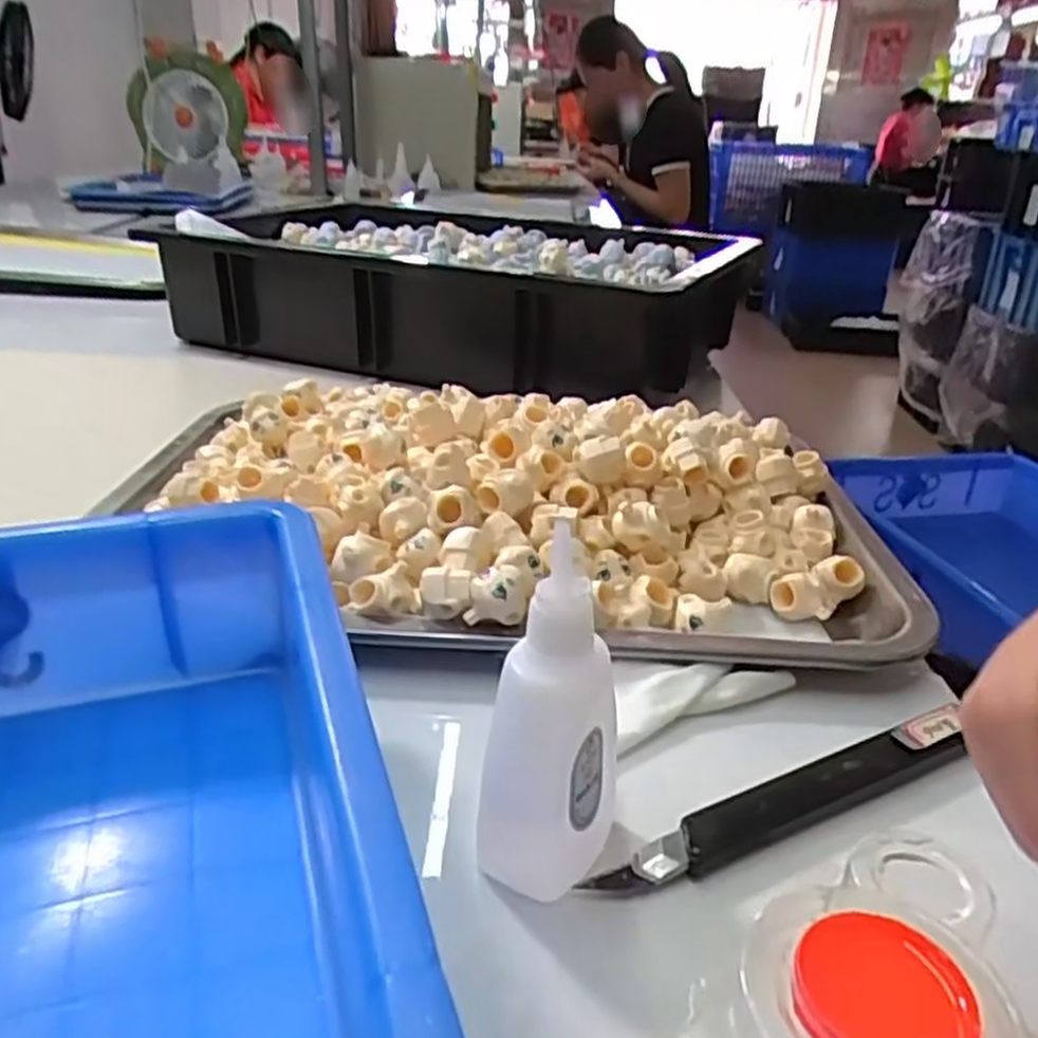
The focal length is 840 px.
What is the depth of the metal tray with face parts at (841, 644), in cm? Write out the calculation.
Edges: (84, 511), (939, 618)
Real size across the line of sight ≈ 40.6 cm
Apparent size = √((939 − 84)² + (618 − 511)²) = 862 px
Depth = focal length × real size / apparent size = 840 × 40.6 / 862 = 39.6 cm
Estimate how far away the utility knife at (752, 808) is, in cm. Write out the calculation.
Edges: (579, 891), (948, 722)
Real size across the line of sight ≈ 11.9 cm
Apparent size = √((948 − 579)² + (891 − 722)²) = 406 px
Depth = focal length × real size / apparent size = 840 × 11.9 / 406 = 24.6 cm
